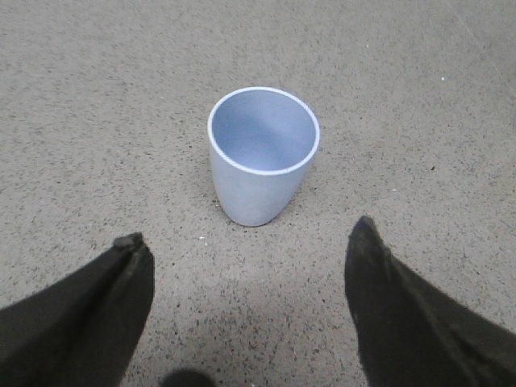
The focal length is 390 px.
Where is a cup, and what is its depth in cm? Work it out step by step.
Location: (262, 128)
Opposite edges: (260, 87), (270, 219)
Apparent size = √((270 − 260)² + (219 − 87)²) = 132 px
Physical size ≈ 11.0 cm
Distance from the camera = focal length × physical size / apparent size = 390 × 11.0 / 132 = 32.5 cm
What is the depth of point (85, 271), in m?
0.086
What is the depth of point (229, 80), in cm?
45.0
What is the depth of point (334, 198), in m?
0.374
